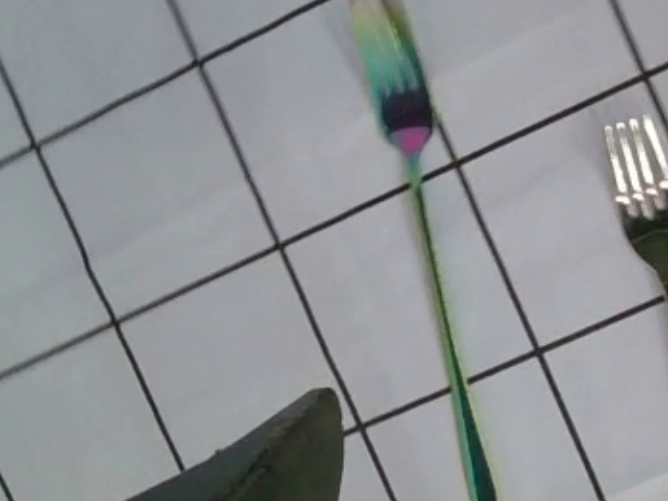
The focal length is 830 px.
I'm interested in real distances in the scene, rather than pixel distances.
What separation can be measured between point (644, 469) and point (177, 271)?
0.212 meters

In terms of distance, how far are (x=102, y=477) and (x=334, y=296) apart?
0.134 m

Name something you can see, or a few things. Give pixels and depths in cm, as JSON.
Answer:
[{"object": "pale black-gridded cloth", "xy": [14, 133], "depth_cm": 39.6}]

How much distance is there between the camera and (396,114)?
1.102 ft

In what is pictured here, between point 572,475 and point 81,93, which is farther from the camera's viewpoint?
point 81,93

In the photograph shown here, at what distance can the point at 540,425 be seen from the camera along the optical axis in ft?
1.062

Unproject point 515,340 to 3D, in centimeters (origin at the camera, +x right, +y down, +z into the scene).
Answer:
(7.3, 3.6, 32.7)

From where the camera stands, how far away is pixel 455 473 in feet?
1.102

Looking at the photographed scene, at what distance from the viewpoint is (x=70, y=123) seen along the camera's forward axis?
0.387 meters

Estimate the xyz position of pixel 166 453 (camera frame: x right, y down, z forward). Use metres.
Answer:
(-0.070, 0.089, 0.378)

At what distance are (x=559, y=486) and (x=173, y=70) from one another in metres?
0.235

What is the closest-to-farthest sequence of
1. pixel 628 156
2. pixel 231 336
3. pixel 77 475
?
1. pixel 628 156
2. pixel 231 336
3. pixel 77 475

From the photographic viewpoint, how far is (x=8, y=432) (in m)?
0.402

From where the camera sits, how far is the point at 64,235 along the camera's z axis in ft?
1.279

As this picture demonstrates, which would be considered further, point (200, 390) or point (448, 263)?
point (200, 390)

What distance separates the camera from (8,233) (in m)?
0.398

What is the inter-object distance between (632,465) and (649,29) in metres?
0.173

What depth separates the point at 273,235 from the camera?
0.360 m
